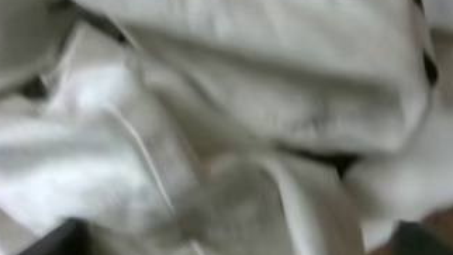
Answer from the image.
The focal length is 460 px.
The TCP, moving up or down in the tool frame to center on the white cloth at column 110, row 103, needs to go 0.7 in up.
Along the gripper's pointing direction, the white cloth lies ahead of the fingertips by 1.0 in.
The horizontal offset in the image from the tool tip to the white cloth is 1.4 in to the left.
